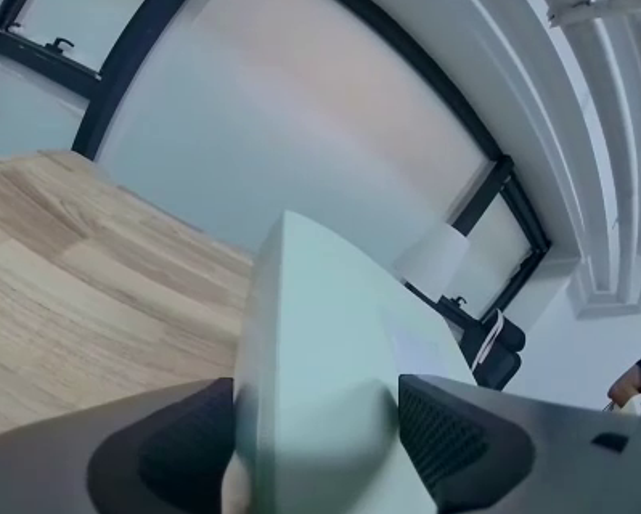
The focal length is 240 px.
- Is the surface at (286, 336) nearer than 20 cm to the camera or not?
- Yes.
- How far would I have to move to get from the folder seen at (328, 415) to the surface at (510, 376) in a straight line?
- Approximately 185.5 cm.
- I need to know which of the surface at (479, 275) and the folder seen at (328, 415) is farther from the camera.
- The surface at (479, 275).
